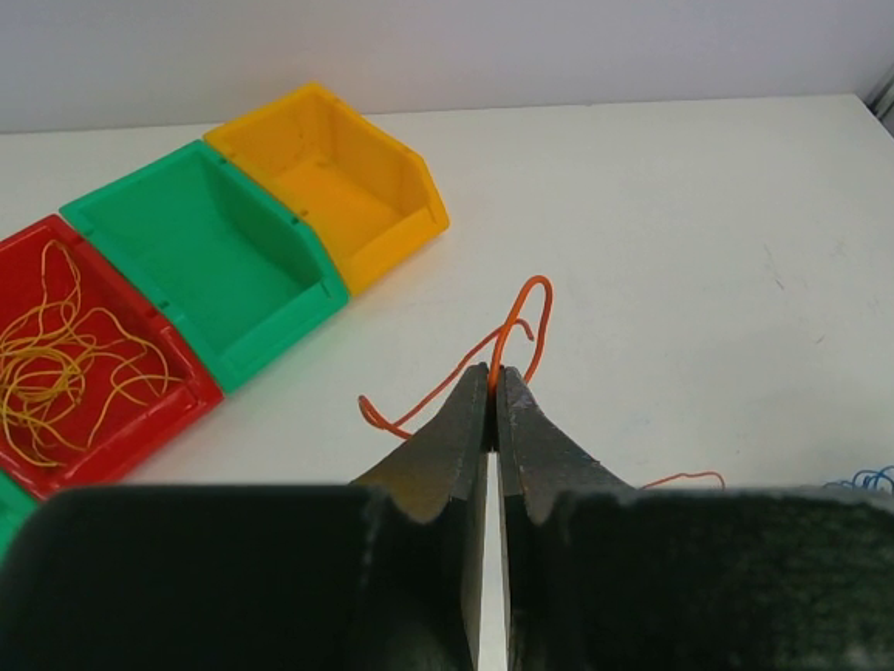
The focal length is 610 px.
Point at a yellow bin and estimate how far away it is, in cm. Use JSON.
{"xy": [351, 183], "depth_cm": 59.3}
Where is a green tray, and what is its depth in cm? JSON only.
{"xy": [245, 280], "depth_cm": 51.8}
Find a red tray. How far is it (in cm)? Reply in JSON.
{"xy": [132, 430], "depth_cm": 39.6}
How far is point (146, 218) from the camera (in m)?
0.490
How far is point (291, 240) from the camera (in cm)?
47.5
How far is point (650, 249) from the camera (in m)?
0.608
